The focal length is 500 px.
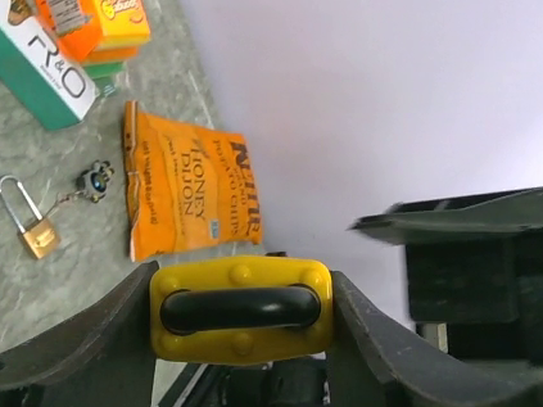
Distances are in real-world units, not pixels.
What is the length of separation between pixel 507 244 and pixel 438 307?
4.3cm

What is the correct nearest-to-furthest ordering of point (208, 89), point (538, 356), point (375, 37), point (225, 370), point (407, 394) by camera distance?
point (407, 394), point (538, 356), point (225, 370), point (375, 37), point (208, 89)

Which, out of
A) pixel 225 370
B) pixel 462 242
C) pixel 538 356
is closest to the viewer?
pixel 538 356

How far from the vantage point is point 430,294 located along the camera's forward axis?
242mm

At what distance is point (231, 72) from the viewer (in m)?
0.77

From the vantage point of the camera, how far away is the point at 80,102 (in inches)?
17.68

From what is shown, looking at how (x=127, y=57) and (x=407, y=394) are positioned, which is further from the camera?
(x=127, y=57)

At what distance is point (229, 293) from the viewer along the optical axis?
0.378 feet

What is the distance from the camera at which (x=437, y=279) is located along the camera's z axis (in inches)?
9.54

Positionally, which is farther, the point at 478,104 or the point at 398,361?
the point at 478,104

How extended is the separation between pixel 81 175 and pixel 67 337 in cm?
42.3

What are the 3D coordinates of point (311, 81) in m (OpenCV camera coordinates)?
(0.058, -0.177, 0.738)

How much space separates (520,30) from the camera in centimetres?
62.5

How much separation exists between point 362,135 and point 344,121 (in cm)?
3.4

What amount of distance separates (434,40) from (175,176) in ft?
1.25

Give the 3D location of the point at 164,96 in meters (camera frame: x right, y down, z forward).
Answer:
(-0.135, -0.135, 0.639)

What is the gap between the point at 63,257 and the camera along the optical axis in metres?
0.46

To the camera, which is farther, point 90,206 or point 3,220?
point 90,206

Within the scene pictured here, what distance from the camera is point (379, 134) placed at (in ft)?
2.42

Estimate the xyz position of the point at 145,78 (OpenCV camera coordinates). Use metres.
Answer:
(-0.152, -0.150, 0.609)

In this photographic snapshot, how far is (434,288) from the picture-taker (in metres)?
0.24

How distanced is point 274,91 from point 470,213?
59.6 cm

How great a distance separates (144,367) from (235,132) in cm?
71.8
